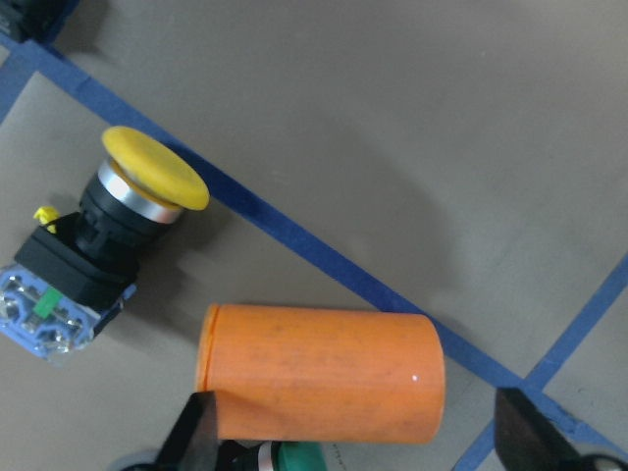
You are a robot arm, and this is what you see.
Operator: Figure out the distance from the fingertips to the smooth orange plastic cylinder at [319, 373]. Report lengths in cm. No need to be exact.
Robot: It's 2 cm.
